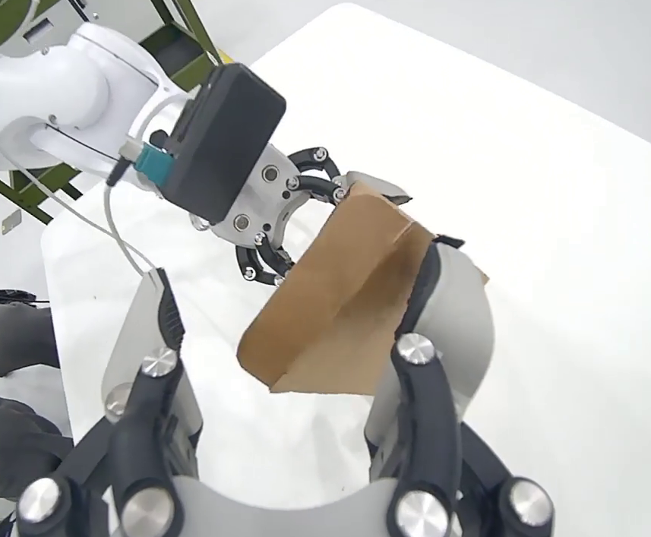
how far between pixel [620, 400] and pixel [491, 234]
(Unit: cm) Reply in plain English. Looks like 15 cm.
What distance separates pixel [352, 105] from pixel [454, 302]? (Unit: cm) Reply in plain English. They're about 39 cm apart.
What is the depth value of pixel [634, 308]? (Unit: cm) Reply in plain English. Estimated at 27 cm.
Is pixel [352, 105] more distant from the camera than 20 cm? Yes
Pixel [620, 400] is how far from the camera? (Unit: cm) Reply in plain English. Close to 24 cm.
